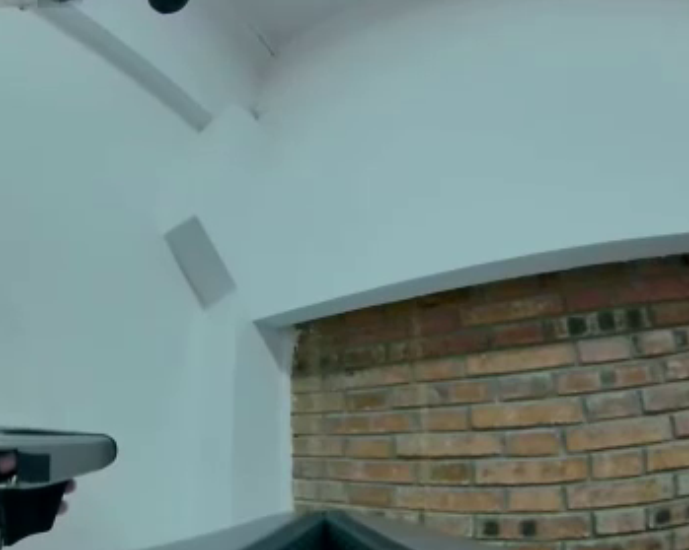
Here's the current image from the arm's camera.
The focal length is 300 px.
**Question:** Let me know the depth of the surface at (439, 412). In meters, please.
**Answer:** 0.598 m

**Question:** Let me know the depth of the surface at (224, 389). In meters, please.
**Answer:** 0.647 m

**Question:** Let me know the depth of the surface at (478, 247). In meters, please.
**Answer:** 0.581 m

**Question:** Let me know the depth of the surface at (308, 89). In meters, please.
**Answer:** 1.171 m

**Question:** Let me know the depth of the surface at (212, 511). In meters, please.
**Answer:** 0.504 m

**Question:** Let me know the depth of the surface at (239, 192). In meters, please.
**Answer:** 0.905 m

